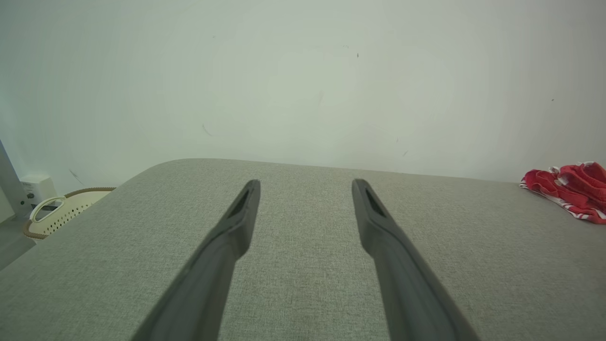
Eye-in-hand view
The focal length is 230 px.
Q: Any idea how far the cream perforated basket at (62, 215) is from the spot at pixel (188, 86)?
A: approximately 52.3 centimetres
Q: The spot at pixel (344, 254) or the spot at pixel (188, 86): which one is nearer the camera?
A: the spot at pixel (344, 254)
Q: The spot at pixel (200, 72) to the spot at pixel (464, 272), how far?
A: approximately 64.0 centimetres
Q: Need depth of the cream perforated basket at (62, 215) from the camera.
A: approximately 62.2 centimetres
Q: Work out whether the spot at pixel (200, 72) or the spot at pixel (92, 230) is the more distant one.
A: the spot at pixel (200, 72)
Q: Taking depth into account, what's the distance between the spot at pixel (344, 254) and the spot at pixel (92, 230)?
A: approximately 30.7 centimetres
